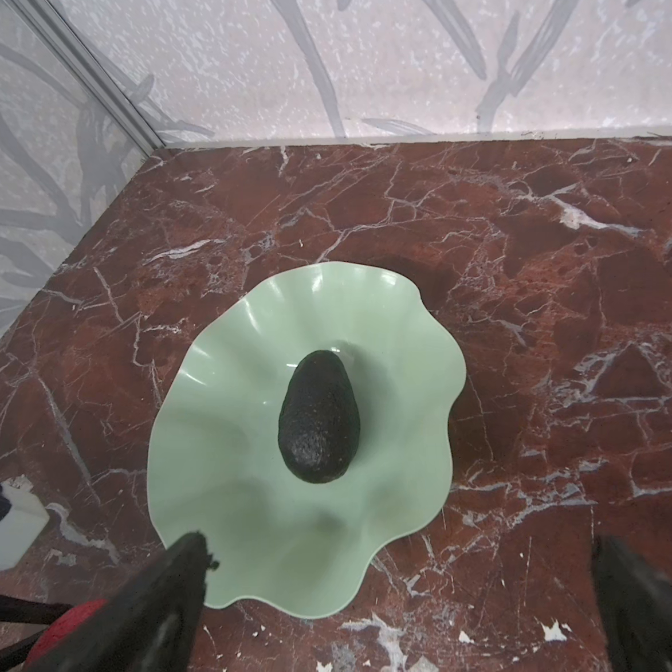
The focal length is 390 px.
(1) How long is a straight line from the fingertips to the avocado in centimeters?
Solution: My estimate: 17.3 cm.
